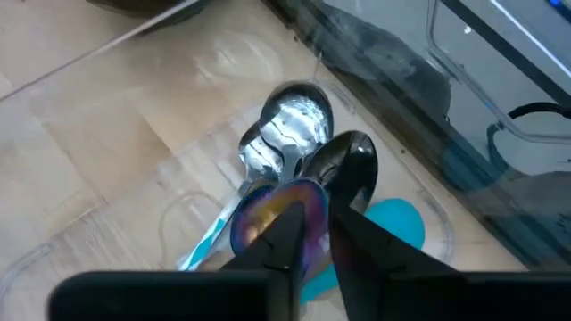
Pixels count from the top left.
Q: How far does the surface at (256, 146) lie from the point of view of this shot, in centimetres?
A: Looks like 15.9 cm.
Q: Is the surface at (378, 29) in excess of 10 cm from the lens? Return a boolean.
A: true
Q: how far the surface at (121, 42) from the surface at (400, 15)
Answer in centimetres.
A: Estimated: 18.6 cm.
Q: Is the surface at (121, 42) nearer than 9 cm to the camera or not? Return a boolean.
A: false
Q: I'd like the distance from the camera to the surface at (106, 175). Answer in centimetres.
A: Its depth is about 16.6 cm.
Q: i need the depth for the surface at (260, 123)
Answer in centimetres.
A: 16.3 cm, roughly.
